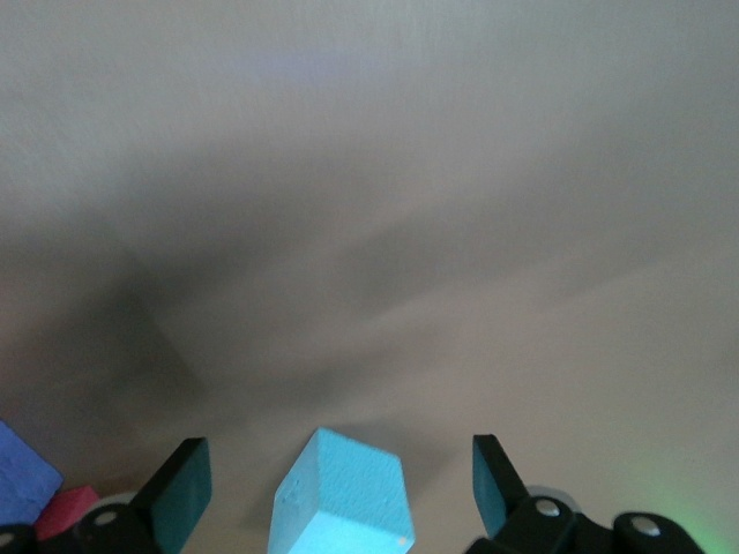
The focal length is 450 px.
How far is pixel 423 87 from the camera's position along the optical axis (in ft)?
0.643

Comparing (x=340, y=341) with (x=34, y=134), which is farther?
(x=340, y=341)

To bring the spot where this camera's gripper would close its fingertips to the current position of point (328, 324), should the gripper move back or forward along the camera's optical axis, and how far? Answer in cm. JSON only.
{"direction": "forward", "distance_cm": 7.7}

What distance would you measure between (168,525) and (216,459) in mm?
166

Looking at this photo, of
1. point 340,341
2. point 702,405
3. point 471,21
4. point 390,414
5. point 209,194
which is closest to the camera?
point 471,21

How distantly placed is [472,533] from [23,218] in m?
0.336

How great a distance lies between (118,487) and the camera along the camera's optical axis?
274 mm

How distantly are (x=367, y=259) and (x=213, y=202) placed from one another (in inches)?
3.11

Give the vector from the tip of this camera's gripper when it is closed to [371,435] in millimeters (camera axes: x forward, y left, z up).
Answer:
(112, -10, -37)

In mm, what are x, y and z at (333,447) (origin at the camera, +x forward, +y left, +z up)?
(259, 23, -98)

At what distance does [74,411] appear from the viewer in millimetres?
248

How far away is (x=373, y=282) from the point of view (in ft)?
0.765

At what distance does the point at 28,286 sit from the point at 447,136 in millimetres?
215

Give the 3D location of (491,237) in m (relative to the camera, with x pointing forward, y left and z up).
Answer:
(0.228, -0.061, 0.021)

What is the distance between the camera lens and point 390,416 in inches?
10.64

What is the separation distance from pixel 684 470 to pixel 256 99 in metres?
0.368

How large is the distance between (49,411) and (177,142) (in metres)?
0.171

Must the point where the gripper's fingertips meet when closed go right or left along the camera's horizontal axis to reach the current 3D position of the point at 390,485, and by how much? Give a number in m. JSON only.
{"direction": "right", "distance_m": 0.022}

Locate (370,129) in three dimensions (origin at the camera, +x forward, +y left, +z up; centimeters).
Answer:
(20.2, 0.1, 6.7)

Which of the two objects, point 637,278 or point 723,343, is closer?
point 637,278

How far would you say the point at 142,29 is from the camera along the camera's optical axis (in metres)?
0.178

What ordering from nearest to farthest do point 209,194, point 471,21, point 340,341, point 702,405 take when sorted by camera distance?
point 471,21, point 209,194, point 340,341, point 702,405

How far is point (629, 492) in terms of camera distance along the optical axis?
0.319 metres

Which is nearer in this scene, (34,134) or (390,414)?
(34,134)

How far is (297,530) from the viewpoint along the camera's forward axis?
8.93 inches

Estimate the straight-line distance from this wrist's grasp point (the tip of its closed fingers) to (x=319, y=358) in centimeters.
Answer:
8.9

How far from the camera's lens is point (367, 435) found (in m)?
0.275
